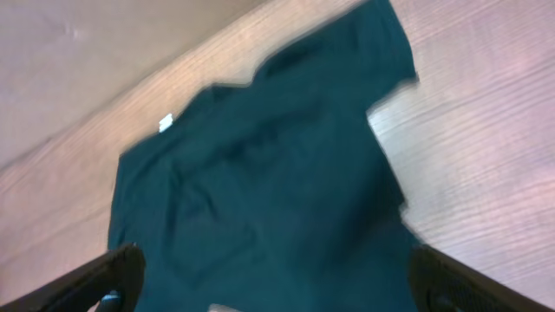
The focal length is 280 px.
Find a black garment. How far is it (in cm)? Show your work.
Pixel: (258, 196)
Endpoints: (122, 157), (384, 155)
Size in the image = sqrt((384 - 122)^2 + (157 - 155)^2) = 262 px
Actual size ≈ 40.9 cm
Depth = focal length * actual size / size in the image = 280 * 40.9 / 262 = 43.7 cm
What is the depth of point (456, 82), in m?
0.349
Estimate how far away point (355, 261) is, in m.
0.371
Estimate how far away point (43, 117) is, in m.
0.454
